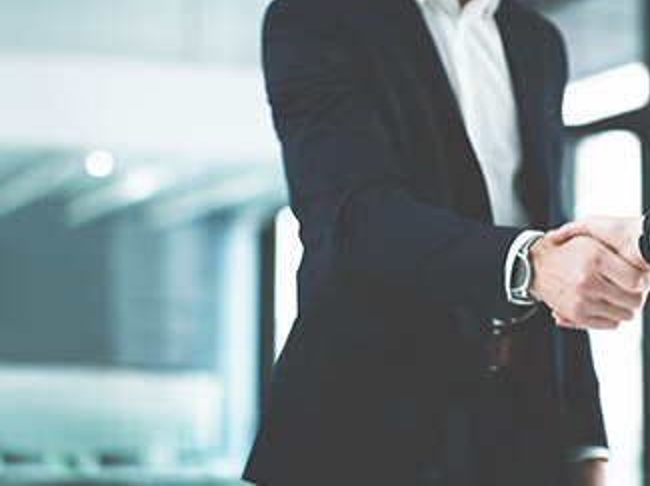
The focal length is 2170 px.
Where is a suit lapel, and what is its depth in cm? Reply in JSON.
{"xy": [525, 113], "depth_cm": 267.5}
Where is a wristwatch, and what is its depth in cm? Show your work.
Position in the image: (523, 275)
Opposite edges: (519, 303), (529, 237)
Size in the image = √((529 − 519)² + (303 − 237)²) = 67 px
Physical size ≈ 7.6 cm
Distance from the camera = focal length × physical size / size in the image = 2170 × 7.6 / 67 = 246.1 cm
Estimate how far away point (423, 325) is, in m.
2.548
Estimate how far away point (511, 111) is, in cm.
268.3
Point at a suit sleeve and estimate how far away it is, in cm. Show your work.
Position in the image: (365, 171)
Opposite edges: (265, 19), (501, 319)
Size in the image = √((501 − 265)² + (319 − 19)²) = 382 px
Physical size ≈ 44.1 cm
Distance from the camera = focal length × physical size / size in the image = 2170 × 44.1 / 382 = 250.5 cm
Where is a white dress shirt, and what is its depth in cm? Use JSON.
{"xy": [477, 83], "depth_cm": 266.7}
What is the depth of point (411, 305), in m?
2.542
